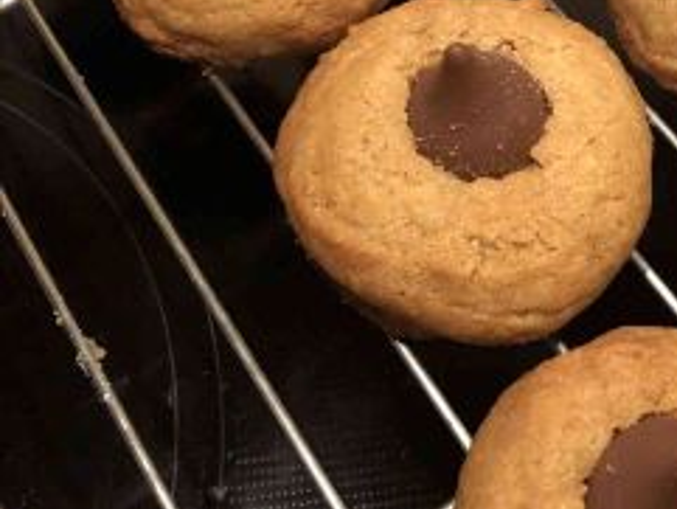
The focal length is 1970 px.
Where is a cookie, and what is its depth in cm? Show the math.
Location: (467, 167)
Edge pixels: (276, 150), (650, 184)
Apparent span = sqrt((650 - 276)^2 + (184 - 150)^2) = 376 px
Actual span ≈ 5.4 cm
Distance = focal length * actual span / apparent span = 1970 * 5.4 / 376 = 28.3 cm
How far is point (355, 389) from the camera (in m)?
0.302
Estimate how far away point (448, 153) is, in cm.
28.1
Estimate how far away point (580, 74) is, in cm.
29.6
